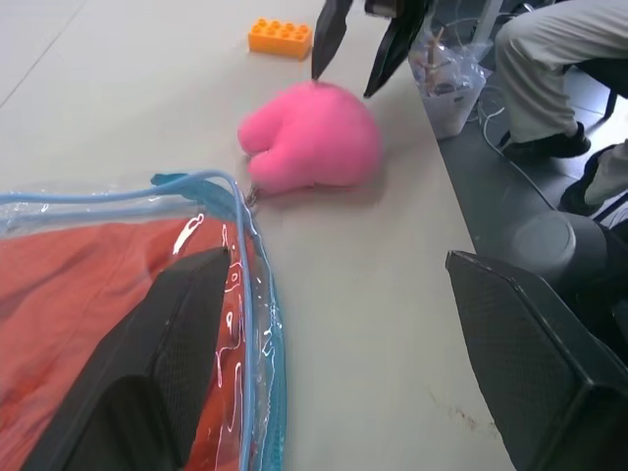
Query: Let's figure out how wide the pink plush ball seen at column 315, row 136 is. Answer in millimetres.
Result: 99 mm
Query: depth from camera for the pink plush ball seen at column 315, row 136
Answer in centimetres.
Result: 25.2 cm
